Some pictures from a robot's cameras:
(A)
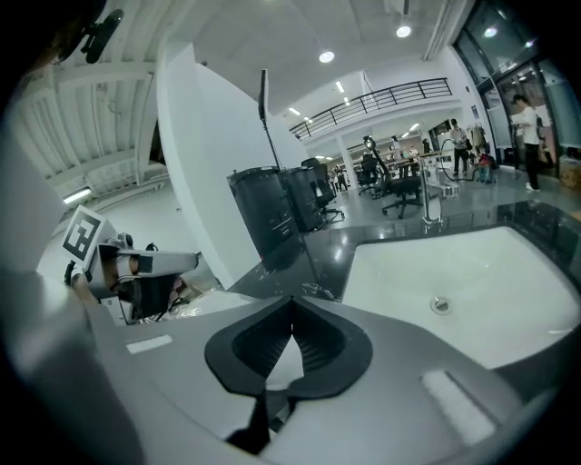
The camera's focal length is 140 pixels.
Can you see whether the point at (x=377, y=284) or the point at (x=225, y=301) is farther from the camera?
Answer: the point at (x=225, y=301)
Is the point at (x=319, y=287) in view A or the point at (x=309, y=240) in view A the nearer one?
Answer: the point at (x=319, y=287) in view A
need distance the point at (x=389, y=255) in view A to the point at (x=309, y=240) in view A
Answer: 256 millimeters
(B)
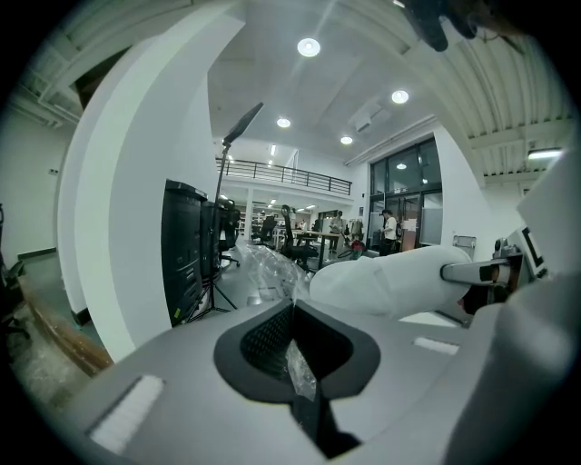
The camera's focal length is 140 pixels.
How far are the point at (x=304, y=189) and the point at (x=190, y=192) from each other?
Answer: 5874 millimeters
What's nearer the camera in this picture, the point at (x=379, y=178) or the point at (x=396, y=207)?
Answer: the point at (x=396, y=207)
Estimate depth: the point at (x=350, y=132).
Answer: 4808 millimeters
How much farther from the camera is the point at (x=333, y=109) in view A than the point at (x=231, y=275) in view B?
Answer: 2643 millimeters
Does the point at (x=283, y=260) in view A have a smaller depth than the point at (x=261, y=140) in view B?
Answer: yes
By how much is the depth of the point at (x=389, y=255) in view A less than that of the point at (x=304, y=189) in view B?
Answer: 5944 millimeters
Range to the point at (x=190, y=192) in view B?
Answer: 748 millimeters
